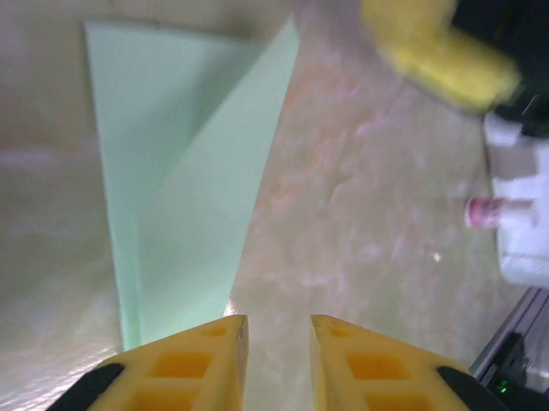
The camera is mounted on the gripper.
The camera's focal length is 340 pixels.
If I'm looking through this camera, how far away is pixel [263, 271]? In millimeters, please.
Pixel [263, 271] lies at roughly 167 mm from the camera.
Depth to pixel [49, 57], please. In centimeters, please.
Pixel [49, 57] has a depth from the camera of 11.0 cm.
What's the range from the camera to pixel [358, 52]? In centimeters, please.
Pixel [358, 52] appears at a camera distance of 21.3 cm.
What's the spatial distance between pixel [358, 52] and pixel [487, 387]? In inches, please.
The vector from pixel [358, 52] to pixel [487, 387] has a length of 13.8 in.
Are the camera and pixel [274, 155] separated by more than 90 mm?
yes
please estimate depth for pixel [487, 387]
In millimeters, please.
The camera is separated from pixel [487, 387] by 340 mm.
